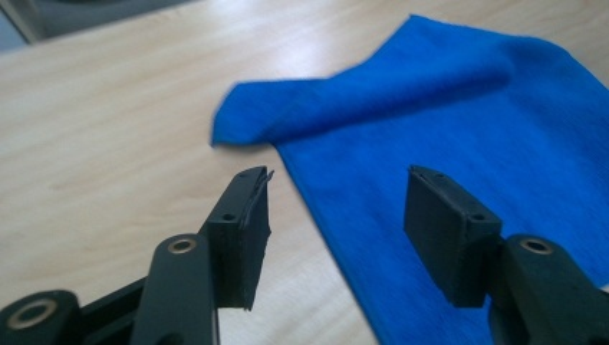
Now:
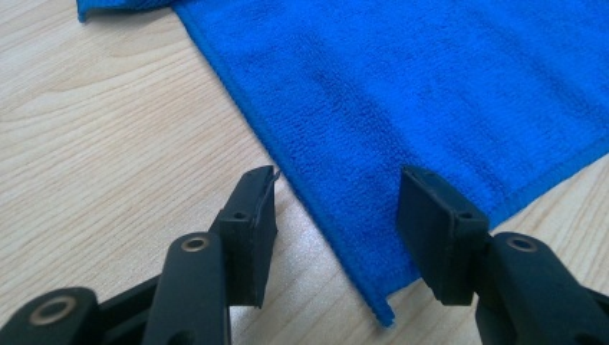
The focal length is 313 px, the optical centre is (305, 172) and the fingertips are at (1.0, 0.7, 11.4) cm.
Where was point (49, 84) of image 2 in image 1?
[188, 190]
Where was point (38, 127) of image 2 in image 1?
[179, 222]
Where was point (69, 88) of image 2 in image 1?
[200, 195]
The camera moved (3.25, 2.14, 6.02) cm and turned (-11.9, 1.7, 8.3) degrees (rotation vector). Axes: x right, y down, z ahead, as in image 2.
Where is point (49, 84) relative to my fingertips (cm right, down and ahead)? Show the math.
Same point in image 1: (188, 190)
Lens distortion: small
Corrected for the turn = (188, 190) rotated by (11.9, -1.7, -8.3) degrees = (176, 142)
Parallax in x = 176 - 49 = 127 px
Pixels from centre = 176 - 305 = -129 px
Depth = (focal length * move right - pixels from centre * move ahead) / parallax = (313 * 3.25 - (-129) * 6.02) / 127 = (1017.25 - (-776.58)) / 127 = 1793.83 / 127 = 14.1 cm
Right of the camera = (x - centre x) * depth / focal length = (49 - 305) * 14.1 / 313 = -11.5 cm
Down from the camera = (y - centre y) * depth / focal length = (84 - 172) * 14.1 / 313 = -4.0 cm
Offset = (right, down, depth) - fingertips = (-11.5, -4.0, 14.1) - (1.0, 0.7, 11.4) = (-12.5, -4.7, 2.7) cm
Between the fingers? no
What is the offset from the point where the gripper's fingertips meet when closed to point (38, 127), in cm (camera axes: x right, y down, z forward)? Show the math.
Same point in image 1: (179, 222)
Lens distortion: small
Corrected for the turn = (179, 222) rotated by (11.9, -1.7, -8.3) degrees = (174, 175)
Parallax in x = 174 - 38 = 136 px
Pixels from centre = 174 - 305 = -131 px
Depth = (focal length * move right - pixels from centre * move ahead) / parallax = (313 * 3.25 - (-131) * 6.02) / 136 = (1017.25 - (-788.62)) / 136 = 1805.87 / 136 = 13.3 cm
Right of the camera ~ -11.5 cm
Down from the camera ~ -2.0 cm
Offset = (right, down, depth) - fingertips = (-11.5, -2.0, 13.3) - (1.0, 0.7, 11.4) = (-12.5, -2.7, 1.9) cm
Between the fingers? no
